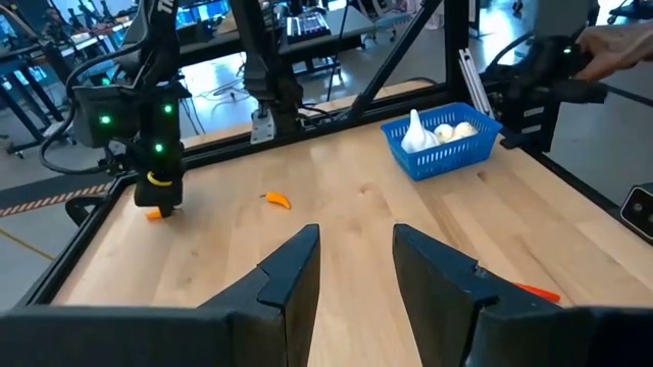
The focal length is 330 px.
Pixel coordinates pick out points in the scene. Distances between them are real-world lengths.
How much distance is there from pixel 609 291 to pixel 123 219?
2.260 feet

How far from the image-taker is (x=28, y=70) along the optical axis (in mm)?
3336

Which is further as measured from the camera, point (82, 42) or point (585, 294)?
point (82, 42)

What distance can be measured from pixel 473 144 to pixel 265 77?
0.378 metres

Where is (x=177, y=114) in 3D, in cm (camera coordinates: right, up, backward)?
(-22.1, 10.5, -47.8)

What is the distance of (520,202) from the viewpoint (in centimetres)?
42.1

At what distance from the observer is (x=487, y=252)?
0.371 metres

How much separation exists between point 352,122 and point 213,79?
12.278 feet

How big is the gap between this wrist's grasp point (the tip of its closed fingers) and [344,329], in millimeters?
255

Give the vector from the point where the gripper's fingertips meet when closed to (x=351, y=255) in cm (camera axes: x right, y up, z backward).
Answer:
(1.7, -6.6, -30.1)

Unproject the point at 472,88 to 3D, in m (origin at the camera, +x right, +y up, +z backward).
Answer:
(0.268, 0.185, -0.615)

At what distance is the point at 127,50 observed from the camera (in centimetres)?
42.9

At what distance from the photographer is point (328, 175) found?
22.26 inches

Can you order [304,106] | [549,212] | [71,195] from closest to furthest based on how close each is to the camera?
[549,212] → [304,106] → [71,195]

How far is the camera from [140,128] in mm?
455

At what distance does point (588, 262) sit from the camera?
0.335m

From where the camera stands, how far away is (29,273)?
1.878 metres

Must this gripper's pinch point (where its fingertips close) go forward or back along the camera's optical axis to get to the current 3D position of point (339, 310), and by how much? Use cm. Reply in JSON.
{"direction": "forward", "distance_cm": 24.1}

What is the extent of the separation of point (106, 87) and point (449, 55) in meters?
0.578

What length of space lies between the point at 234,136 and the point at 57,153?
367.7 cm

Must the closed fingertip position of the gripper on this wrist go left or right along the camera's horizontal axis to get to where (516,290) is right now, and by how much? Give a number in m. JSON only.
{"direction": "right", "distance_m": 0.026}

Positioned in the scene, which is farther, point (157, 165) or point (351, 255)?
point (157, 165)

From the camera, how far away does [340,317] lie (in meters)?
0.344

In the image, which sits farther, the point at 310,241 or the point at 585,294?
the point at 585,294

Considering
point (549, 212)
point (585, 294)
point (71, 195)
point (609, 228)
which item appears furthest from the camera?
point (71, 195)

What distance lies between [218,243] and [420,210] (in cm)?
29.1

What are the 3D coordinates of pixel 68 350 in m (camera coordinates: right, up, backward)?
(-0.029, -0.018, -0.037)
